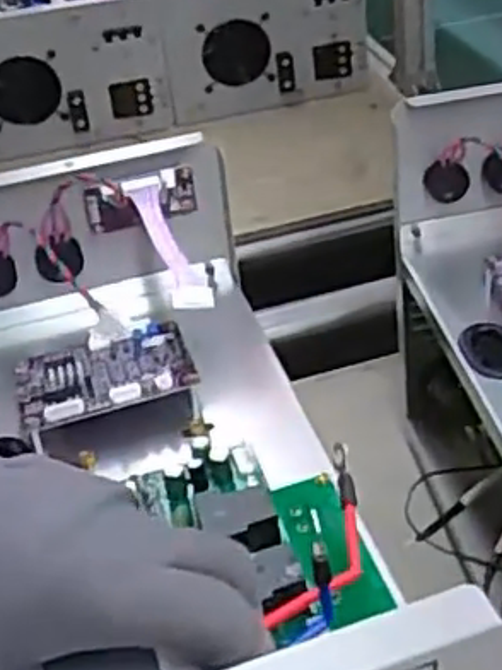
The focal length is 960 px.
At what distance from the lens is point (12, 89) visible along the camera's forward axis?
1142 millimetres

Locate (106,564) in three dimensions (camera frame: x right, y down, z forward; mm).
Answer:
(-43, 68, 304)

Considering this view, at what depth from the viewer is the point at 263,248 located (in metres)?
1.02

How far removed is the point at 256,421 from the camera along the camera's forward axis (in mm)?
567

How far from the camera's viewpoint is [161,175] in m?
0.56

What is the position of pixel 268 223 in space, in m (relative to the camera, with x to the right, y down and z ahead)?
(0.020, -0.121, 1.020)

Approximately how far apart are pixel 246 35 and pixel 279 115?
119 mm

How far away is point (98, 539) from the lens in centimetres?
30.8

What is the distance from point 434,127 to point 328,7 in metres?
0.64

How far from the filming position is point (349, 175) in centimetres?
113.7

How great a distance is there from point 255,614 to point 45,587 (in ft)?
0.21

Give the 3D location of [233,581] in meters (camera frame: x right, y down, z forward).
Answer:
(-0.005, 0.076, 0.318)

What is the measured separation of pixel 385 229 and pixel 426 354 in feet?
1.14

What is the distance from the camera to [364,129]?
1160 mm

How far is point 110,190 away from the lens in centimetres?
55.1

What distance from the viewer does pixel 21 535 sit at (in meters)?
0.30
